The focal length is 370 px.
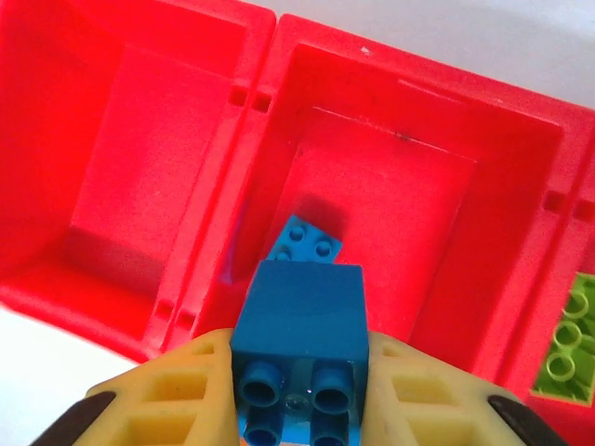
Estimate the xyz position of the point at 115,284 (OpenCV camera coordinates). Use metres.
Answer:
(-0.112, 0.038, 0.226)

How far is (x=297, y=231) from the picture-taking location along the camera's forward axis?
195mm

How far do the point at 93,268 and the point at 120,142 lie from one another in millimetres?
80

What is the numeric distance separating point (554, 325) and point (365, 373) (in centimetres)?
9.5

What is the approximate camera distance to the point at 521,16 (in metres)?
0.199

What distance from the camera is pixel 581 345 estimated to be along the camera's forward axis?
0.175m

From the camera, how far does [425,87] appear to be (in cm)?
13.7

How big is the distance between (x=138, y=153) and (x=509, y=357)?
0.217m

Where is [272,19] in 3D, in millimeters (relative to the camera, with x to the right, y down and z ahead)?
(-9, -77, 137)

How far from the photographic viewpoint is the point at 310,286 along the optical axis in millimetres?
103

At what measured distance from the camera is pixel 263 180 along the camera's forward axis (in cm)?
16.4

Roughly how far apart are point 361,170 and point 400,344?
0.448 ft

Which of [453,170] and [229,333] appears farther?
[453,170]

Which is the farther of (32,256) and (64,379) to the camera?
(64,379)

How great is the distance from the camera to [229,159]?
140mm

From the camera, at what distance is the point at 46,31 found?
0.171m

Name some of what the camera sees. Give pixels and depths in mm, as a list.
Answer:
- blue brick [299, 311]: 93 mm

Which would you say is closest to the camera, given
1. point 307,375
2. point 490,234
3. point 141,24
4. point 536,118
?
point 307,375
